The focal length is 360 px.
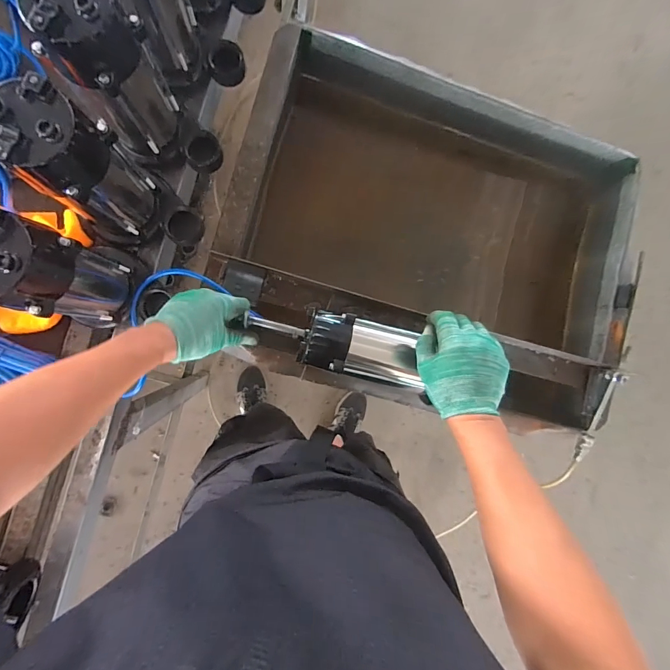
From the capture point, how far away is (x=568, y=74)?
5.128 feet

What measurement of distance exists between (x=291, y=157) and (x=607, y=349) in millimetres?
753

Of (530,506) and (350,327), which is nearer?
(530,506)

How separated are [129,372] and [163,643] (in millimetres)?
255

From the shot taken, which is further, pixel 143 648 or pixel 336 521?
pixel 336 521

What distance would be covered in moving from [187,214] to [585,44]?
1.906 meters

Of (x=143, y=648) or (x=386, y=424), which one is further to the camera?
(x=386, y=424)

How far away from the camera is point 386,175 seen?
808 mm

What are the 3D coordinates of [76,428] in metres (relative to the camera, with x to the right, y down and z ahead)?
(-0.245, 0.088, 0.334)

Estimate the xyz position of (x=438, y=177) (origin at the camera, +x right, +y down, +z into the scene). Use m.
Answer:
(0.223, -0.342, 0.778)

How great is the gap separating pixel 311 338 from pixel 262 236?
0.405 m

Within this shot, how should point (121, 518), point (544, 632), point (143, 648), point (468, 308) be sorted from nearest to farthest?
point (143, 648)
point (544, 632)
point (468, 308)
point (121, 518)

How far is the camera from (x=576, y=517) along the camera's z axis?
1611mm

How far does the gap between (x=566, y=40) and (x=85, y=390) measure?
2.119m

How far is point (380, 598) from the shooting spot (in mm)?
264

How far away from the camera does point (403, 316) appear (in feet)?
2.053

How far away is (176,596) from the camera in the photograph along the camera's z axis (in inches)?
8.57

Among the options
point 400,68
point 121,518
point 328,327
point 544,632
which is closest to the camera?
point 544,632

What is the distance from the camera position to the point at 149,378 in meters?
1.116

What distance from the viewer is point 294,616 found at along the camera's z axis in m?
0.227

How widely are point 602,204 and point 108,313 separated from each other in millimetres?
948

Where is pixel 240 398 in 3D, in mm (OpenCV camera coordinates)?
(-345, 226, 1292)

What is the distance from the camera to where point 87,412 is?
0.343 m
